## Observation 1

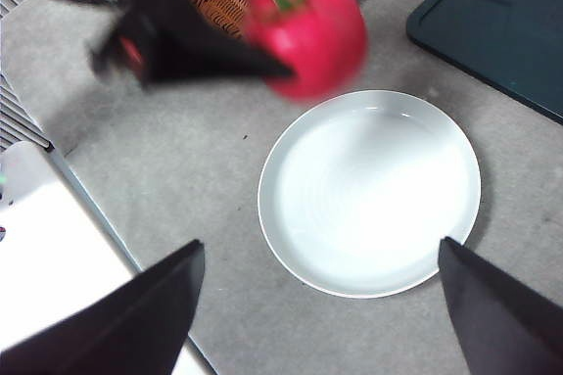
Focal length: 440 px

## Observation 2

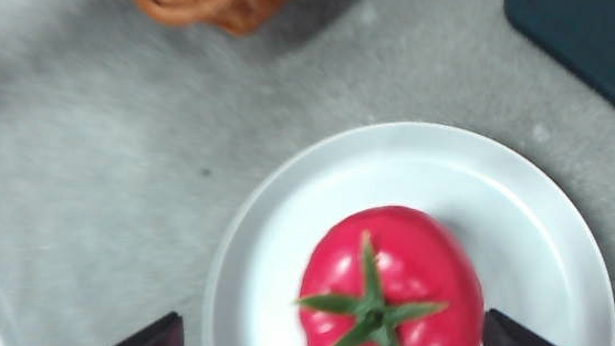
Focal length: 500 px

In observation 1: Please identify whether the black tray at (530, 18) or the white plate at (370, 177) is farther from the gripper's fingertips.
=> the black tray
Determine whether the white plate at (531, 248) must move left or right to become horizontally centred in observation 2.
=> left
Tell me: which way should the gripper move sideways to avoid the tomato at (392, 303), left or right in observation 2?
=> left
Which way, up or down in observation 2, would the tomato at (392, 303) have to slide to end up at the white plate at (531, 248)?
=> up
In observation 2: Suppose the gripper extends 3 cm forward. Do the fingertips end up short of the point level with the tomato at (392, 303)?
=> yep
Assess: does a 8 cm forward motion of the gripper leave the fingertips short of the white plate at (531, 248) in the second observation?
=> yep
